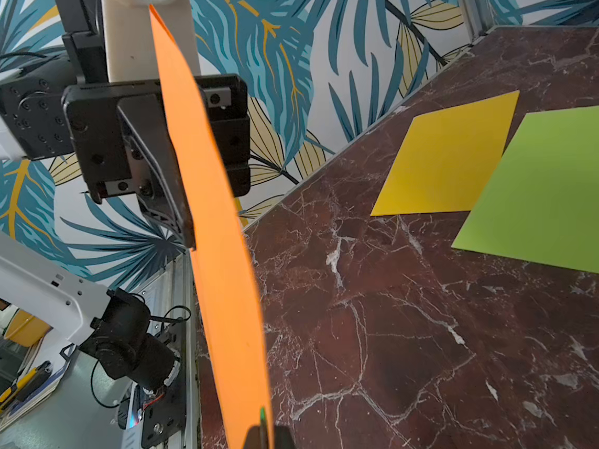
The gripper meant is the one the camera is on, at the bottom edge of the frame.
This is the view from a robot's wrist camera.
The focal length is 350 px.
Q: is the lime green document more right than the gripper fingers
Format: JSON
A: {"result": true}
Q: How far in front of the tool tip does the lime green document sit along the gripper's pointing direction, ignoring sideways offset? I need it in m. Format: JSON
A: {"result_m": 0.262}
